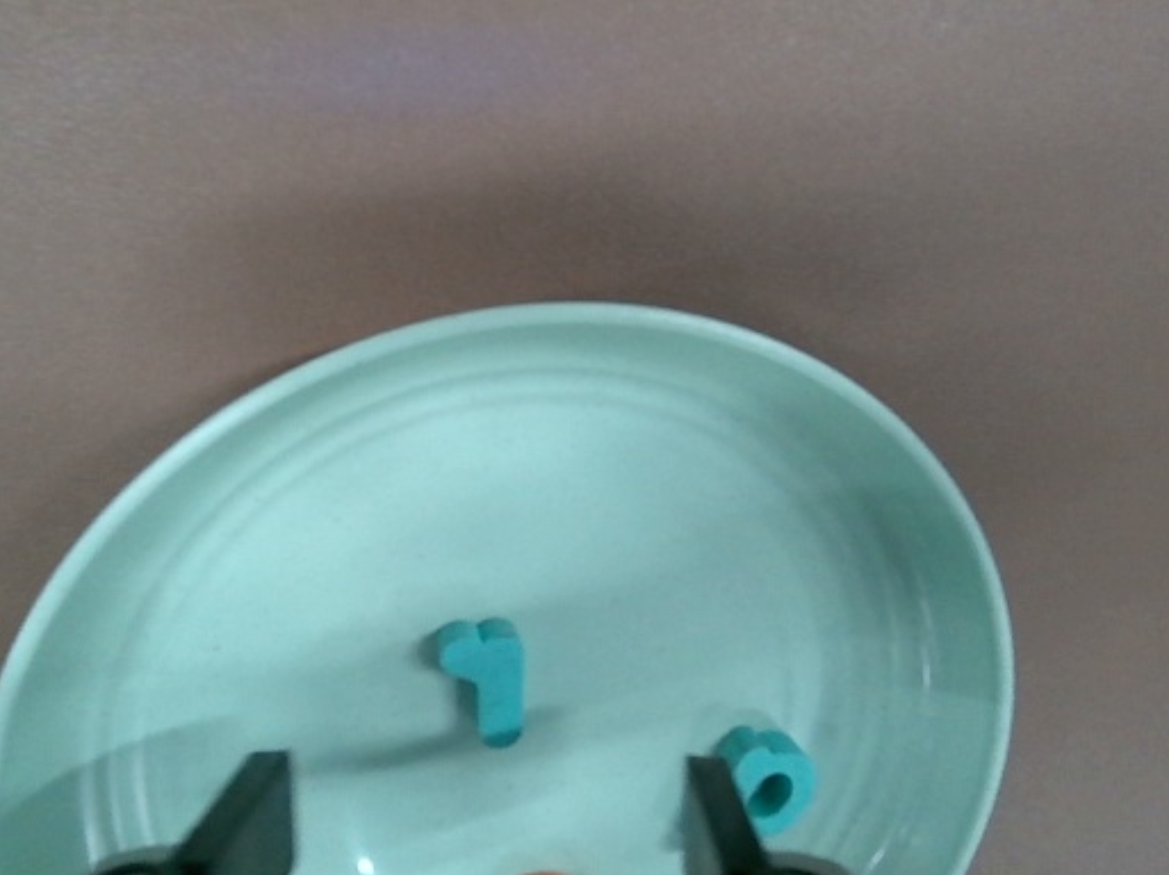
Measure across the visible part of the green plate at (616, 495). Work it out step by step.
True span ≈ 18.5 cm
Edge pixels: (7, 659), (1010, 659)
Span in pixels = 1010 - 7 = 1003 px
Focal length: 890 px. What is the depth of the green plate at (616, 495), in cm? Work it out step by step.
Depth = focal length × true span / span in pixels = 890 × 18.5 / 1003 = 16.4 cm
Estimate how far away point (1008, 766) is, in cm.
22.8
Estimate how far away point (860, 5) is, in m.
0.16
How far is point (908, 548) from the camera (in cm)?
17.9
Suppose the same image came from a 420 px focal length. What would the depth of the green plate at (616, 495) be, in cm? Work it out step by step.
Depth = focal length × true span / span in pixels = 420 × 18.5 / 1003 = 7.7 cm
